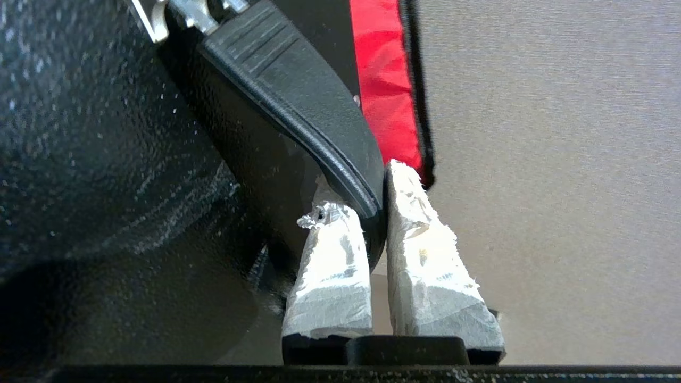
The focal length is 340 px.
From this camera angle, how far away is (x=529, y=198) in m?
0.271

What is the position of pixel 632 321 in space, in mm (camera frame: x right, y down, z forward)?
(251, 111, 296)

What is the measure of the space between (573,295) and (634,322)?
0.171 ft

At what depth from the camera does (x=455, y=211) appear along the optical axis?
1.006ft

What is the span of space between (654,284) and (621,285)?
0.021m

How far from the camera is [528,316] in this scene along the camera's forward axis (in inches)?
13.45

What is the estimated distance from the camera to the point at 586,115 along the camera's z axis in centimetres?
22.2

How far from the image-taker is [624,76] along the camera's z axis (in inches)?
8.01

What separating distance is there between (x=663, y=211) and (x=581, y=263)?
0.070m

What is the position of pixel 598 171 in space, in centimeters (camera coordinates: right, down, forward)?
(17.9, -1.6, 23.9)

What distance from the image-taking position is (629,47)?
195 mm

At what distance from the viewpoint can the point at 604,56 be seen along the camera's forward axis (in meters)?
0.202

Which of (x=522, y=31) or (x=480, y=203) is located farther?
(x=480, y=203)

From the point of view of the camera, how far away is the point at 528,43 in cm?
21.4

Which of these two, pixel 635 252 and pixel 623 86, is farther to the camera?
pixel 635 252

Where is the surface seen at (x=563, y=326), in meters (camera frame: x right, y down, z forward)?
(0.214, 0.129, 0.331)

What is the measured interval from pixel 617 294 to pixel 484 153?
0.559 ft

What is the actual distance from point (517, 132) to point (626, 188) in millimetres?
83

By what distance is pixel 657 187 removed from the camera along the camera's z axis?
0.230m

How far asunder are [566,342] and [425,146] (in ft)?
0.825
